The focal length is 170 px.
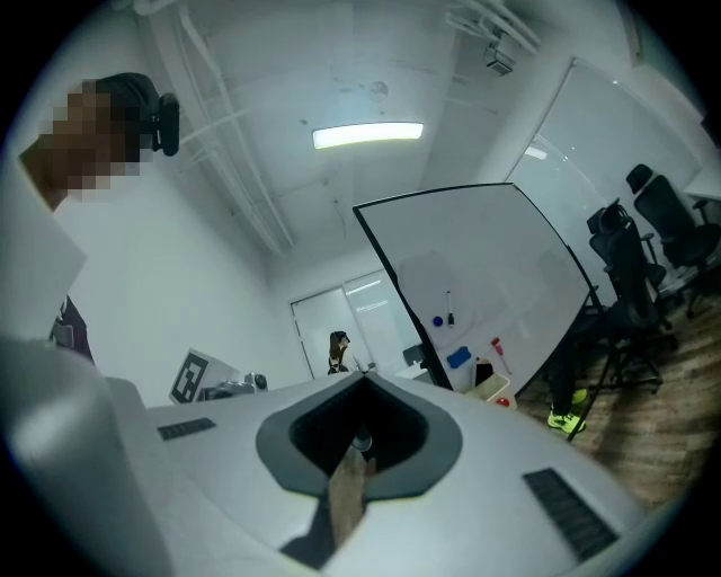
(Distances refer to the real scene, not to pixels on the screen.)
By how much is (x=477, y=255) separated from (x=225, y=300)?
82.10 inches

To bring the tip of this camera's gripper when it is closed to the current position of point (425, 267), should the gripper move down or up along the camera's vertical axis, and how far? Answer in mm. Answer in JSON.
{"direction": "up", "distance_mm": 124}

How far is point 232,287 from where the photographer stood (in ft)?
5.508

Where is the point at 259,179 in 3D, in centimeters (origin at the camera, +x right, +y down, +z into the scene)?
(-127.7, -135.2, 171.5)

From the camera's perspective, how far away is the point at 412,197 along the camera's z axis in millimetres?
708

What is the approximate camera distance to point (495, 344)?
449mm

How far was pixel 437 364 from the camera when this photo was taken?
1.427ft

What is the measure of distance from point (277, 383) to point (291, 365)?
0.529 m

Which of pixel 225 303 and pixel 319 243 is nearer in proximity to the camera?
pixel 225 303

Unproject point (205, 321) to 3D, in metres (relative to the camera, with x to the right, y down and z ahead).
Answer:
(-1.299, 0.276, 1.102)

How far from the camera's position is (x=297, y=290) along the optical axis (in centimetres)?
278.3

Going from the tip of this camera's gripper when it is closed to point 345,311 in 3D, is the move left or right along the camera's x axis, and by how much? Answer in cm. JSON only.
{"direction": "left", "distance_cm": 26.9}

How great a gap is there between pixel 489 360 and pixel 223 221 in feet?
9.361

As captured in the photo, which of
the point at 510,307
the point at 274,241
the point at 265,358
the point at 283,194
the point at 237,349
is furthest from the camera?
the point at 274,241

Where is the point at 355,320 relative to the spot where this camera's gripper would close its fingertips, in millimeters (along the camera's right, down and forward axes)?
(-104, 452, 2529)

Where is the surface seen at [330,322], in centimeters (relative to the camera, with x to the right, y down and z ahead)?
(-50.2, 54.4, 262.8)

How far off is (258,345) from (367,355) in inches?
59.34

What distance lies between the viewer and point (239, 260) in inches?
79.50

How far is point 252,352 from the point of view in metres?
1.622

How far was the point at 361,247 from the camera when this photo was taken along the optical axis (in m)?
3.083

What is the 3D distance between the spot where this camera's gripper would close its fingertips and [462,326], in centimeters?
49.4

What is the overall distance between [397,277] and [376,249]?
0.129 meters

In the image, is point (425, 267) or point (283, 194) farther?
point (283, 194)

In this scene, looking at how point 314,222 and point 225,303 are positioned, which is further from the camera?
point 314,222

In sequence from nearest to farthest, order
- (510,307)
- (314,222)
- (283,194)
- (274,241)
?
(510,307) → (283,194) → (274,241) → (314,222)

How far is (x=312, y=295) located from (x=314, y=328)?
1.806 feet

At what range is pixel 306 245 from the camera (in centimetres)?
312.2
